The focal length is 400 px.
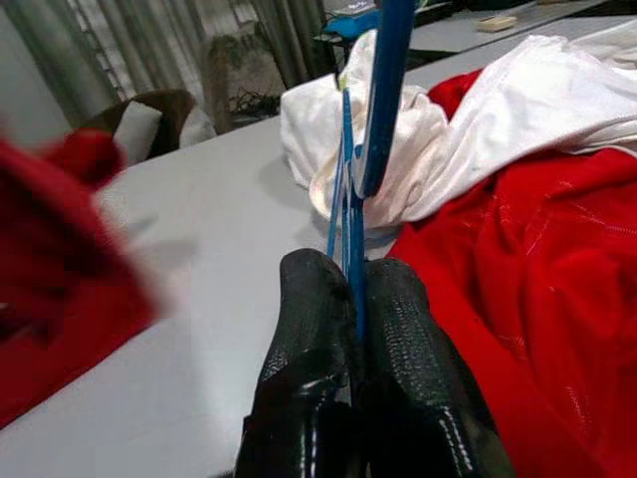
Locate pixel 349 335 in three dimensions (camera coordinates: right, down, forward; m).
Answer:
(0.006, 0.017, 0.070)

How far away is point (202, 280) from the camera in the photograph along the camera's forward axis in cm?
34.9

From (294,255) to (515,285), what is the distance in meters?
0.148

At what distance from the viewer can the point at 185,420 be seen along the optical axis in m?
0.227

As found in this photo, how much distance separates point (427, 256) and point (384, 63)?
202mm

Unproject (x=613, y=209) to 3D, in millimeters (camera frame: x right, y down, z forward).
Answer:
(176, -15, 236)

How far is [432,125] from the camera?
12.47 inches

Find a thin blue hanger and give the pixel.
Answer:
(383,89)

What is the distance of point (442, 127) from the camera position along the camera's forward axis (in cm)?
31.4

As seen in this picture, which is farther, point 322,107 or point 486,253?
point 322,107

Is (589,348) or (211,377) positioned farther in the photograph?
(211,377)

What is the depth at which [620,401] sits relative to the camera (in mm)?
170

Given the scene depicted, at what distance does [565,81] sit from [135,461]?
0.409 m

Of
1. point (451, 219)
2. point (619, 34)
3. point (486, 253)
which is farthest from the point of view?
point (619, 34)

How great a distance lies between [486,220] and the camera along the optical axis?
0.806 feet

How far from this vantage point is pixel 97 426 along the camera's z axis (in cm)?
24.0

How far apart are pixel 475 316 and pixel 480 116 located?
0.185m

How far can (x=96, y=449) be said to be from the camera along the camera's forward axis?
8.90 inches
